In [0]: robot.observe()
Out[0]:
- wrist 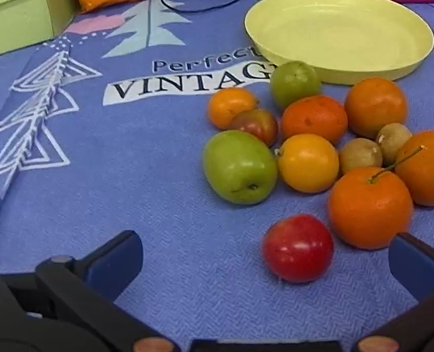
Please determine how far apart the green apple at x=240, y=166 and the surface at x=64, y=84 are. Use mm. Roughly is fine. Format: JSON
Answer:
{"answer_mm": 229}
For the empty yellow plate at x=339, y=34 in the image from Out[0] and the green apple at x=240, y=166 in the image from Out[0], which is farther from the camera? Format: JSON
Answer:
{"answer": "empty yellow plate"}
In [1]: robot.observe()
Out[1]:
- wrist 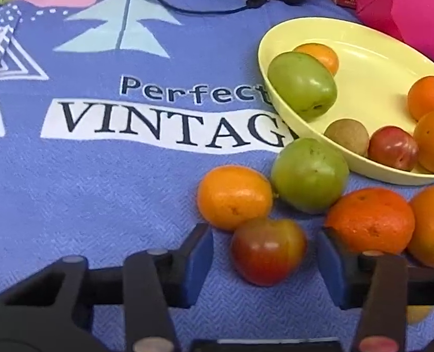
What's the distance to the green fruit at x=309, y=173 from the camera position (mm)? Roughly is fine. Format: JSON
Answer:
{"answer_mm": 168}
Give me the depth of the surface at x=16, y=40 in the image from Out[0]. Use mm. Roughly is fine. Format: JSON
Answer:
{"answer_mm": 417}
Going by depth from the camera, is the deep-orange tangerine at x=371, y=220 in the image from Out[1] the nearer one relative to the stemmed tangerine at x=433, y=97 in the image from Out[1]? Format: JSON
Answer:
{"answer": true}
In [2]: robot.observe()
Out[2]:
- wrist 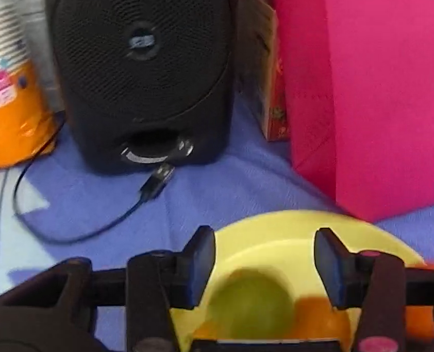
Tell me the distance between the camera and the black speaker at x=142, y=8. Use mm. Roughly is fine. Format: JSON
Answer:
{"answer_mm": 215}
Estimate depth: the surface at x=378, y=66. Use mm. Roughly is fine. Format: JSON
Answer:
{"answer_mm": 204}
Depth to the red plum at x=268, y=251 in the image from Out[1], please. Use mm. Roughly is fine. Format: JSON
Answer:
{"answer_mm": 150}
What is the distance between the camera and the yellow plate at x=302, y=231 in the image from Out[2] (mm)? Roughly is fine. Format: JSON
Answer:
{"answer_mm": 250}
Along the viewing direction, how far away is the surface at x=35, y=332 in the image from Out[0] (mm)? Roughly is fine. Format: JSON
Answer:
{"answer_mm": 62}
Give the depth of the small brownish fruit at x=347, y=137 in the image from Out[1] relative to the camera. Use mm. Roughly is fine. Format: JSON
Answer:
{"answer_mm": 212}
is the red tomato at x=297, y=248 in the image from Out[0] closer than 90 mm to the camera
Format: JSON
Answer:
{"answer": false}
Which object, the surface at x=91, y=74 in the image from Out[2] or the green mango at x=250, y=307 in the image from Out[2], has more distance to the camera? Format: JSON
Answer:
{"answer": "surface at x=91, y=74 in the image from Out[2]"}
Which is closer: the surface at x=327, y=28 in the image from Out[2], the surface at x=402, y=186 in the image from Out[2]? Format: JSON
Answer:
{"answer": "surface at x=327, y=28 in the image from Out[2]"}
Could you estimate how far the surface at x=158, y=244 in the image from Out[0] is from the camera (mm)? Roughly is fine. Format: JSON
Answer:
{"answer_mm": 203}
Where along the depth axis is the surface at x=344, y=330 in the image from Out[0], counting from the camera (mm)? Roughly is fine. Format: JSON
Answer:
{"answer_mm": 150}
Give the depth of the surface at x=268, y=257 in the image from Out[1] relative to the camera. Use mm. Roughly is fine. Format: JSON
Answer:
{"answer_mm": 149}
